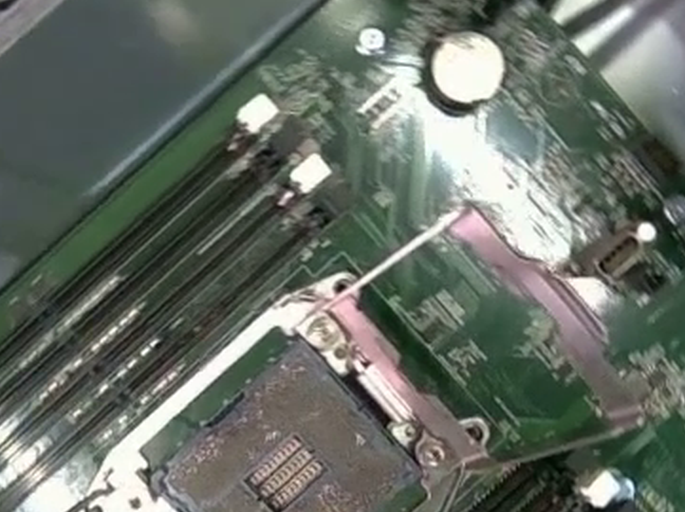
Q1. Find the true width of the coin cell battery.
(A) 11 millimeters (B) 23 millimeters (C) 104 millimeters (D) 49 millimeters
A1. B

Q2. What's the camera's distance to the cpu socket?
(A) 213 millimeters (B) 47 millimeters (C) 22 millimeters (D) 100 millimeters
A2. A

Q3. What's the camera depth reading for the coin cell battery?
(A) 140 millimeters (B) 94 millimeters (C) 207 millimeters
A3. C

